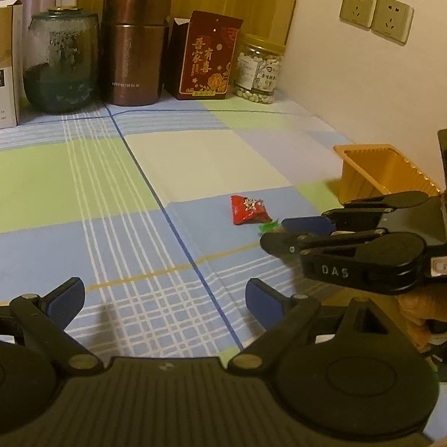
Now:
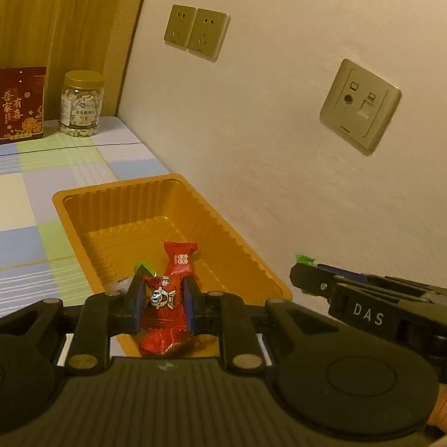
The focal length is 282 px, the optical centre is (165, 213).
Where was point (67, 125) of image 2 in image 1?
[248, 88]
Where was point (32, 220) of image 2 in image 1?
[283, 180]
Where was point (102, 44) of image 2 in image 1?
[269, 13]
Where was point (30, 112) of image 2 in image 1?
[219, 68]
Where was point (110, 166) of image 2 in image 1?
[311, 135]
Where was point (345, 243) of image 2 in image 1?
out of view
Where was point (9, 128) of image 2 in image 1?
[195, 81]
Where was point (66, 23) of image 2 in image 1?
out of view
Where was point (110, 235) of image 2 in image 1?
hidden
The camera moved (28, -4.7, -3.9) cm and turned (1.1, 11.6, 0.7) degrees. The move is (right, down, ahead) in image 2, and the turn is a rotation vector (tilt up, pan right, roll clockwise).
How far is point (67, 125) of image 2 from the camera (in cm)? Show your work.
Match in image 1: (248, 88)
Lens distortion: too large to triangulate
Estimated depth ≈ 58.6 cm
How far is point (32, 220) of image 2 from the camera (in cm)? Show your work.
Match in image 1: (283, 180)
Lens distortion: too large to triangulate
Estimated depth ≈ 39.1 cm
